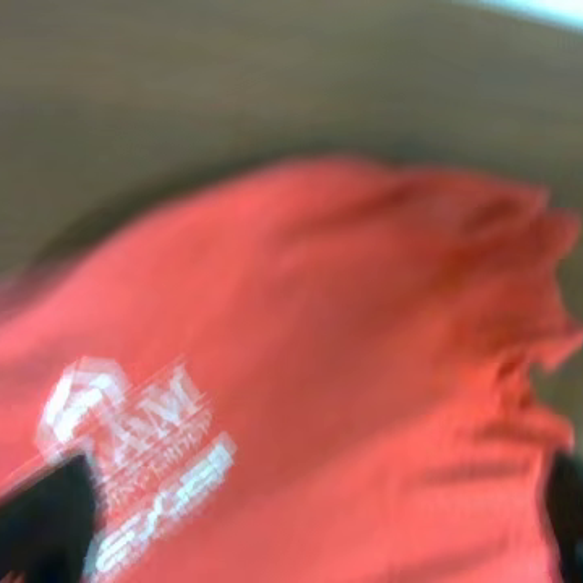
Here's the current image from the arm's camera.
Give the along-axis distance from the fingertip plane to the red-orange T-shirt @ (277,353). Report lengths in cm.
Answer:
roughly 21.5 cm
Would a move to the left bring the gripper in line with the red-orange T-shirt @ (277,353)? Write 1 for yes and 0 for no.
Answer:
1
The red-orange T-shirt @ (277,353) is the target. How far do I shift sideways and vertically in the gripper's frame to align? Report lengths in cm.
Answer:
left: 3.0 cm and down: 11.1 cm
